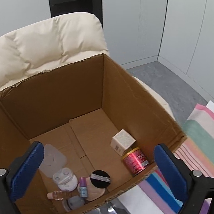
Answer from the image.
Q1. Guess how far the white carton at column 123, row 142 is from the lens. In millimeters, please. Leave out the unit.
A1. 358

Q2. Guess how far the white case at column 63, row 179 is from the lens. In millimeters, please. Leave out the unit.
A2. 302

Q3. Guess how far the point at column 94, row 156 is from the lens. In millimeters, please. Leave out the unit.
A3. 377

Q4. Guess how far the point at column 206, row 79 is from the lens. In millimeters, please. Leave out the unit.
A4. 1029

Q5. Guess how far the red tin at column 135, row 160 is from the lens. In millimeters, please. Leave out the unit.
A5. 327

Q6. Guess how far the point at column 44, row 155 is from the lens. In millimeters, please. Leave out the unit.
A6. 339

